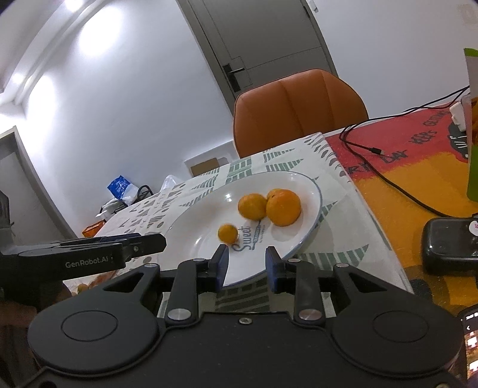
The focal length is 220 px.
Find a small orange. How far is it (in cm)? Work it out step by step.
Pixel: (283, 209)
Edge pixels: (270, 219), (298, 196)
Size in the image = sqrt((298 - 270)**2 + (219 - 196)**2) = 36 px
Real size ~ 4.1 cm
Distance from the camera = focal length * real size / size in the image = 220 * 4.1 / 36 = 25.1 cm
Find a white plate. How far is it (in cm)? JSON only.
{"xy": [191, 237], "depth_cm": 29.9}
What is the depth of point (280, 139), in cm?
73.9
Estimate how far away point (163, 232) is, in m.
0.381
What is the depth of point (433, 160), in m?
0.239
